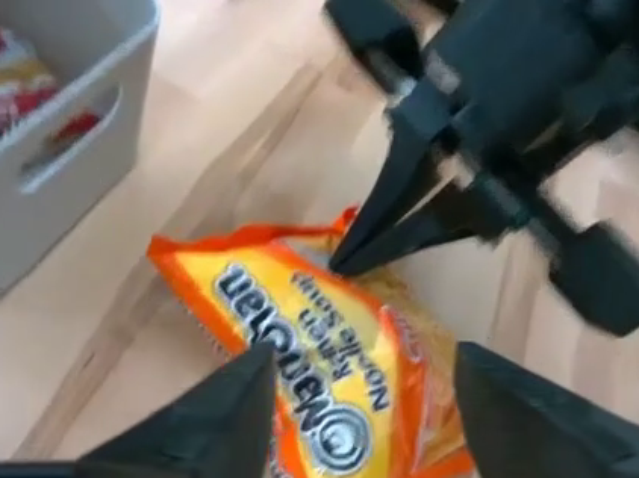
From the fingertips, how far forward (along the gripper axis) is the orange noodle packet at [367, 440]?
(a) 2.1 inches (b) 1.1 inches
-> a
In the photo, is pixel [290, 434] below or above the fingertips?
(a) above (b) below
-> b
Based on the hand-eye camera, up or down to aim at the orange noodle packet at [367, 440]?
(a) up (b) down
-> b
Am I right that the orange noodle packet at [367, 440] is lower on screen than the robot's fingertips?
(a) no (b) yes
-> b
